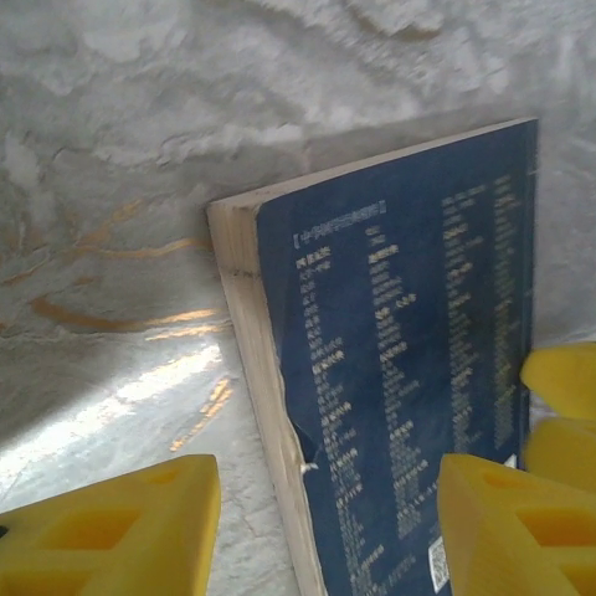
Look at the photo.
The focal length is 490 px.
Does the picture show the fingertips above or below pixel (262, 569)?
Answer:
In the picture, the fingertips are above pixel (262, 569).
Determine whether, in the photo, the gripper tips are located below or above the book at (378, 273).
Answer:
The gripper tips appear below the book at (378, 273) in the photo.
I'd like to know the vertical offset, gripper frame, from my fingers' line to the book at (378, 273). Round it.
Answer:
The book at (378, 273) is 2 centimeters up.
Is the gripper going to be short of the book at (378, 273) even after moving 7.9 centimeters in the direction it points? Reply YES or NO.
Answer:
NO
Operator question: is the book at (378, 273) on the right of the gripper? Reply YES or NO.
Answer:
YES
